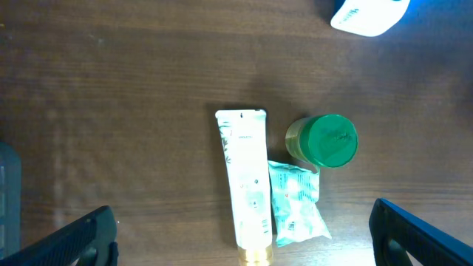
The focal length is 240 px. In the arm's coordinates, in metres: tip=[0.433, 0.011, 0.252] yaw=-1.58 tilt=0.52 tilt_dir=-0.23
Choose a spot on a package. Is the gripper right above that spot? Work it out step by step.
Package: at (301, 225)
Going straight down, the gripper lands at: (214, 165)
Gap right in the picture ≈ 0.123 m
Gap up in the picture ≈ -0.083 m
Picture right, in the arm's axes = (cos(yaw), sin(yaw)) = (cos(-1.58), sin(-1.58)) = (-0.009, -1.000)
Picture up, in the arm's axes = (-sin(yaw), cos(yaw)) = (1.000, -0.009)
Move = gap right × picture right + gap up × picture up = 0.123 × (-0.009, -1.000) + (-0.083) × (1.000, -0.009) = (-0.084, -0.122) m
New position = tip + move = (0.433, 0.011) + (-0.084, -0.122) = (0.349, -0.111) m
Distance to move = √((-0.084)² + (-0.122)²) = 0.148 m
Lined up (within 0.02 m)? 0.148 ≥ 0.02, so no
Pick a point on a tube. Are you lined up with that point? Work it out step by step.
Tube: at (242, 123)
Going straight down, the gripper lands at: (214, 165)
Gap right in the picture ≈ 0.038 m
Gap up in the picture ≈ 0.061 m
Picture right, in the arm's axes = (cos(yaw), sin(yaw)) = (cos(-1.58), sin(-1.58)) = (-0.009, -1.000)
Picture up, in the arm's axes = (-sin(yaw), cos(yaw)) = (1.000, -0.009)
Move = gap right × picture right + gap up × picture up = 0.038 × (-0.009, -1.000) + 0.061 × (1.000, -0.009) = (0.061, -0.039) m
New position = tip + move = (0.433, 0.011) + (0.061, -0.039) = (0.494, -0.028) m
Distance to move = √(0.061² + (-0.039)²) = 0.072 m
Lined up (within 0.02 m)? 0.072 ≥ 0.02, so no
